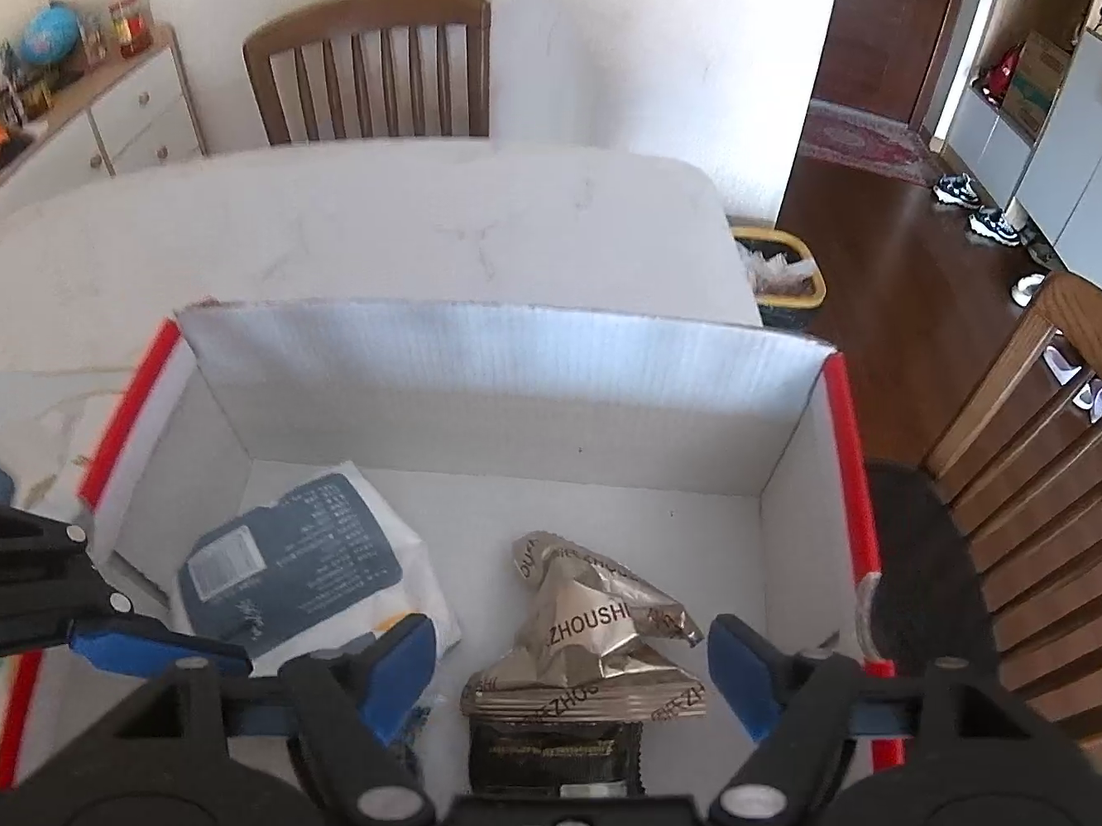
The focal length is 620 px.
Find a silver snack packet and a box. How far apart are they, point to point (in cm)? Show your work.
Silver snack packet: pixel (581, 661), depth ≈ 20.9 cm
Box: pixel (696, 452), depth ≈ 27.7 cm
Offset in the image plane ≈ 9.3 cm
Depth offset = 27.7 − 20.9 = 6.8 cm
Distance = √(offset in the image plane² + depth offset²) = √(9.3² + 6.8²) = 11.5 cm
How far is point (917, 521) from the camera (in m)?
0.658
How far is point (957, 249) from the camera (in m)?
1.754
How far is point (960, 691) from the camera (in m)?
0.076
